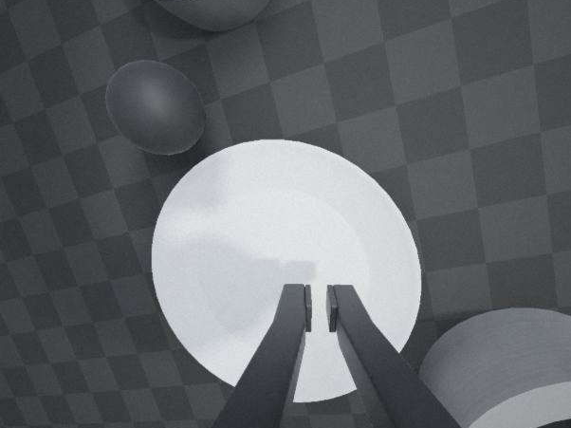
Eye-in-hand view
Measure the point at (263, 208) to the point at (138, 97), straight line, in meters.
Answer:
roughly 0.08 meters
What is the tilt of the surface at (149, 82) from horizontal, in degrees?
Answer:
roughly 36 degrees
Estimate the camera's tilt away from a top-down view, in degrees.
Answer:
roughly 17 degrees
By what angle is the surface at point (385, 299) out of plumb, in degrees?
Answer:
roughly 71 degrees
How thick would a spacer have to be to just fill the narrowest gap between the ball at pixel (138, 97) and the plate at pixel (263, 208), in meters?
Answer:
roughly 0.01 meters
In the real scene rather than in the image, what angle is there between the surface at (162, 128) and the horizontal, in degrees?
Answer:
roughly 50 degrees
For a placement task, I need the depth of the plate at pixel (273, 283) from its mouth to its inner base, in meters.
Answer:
roughly 0.01 meters
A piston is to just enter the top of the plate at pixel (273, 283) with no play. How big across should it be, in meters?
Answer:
roughly 0.16 meters
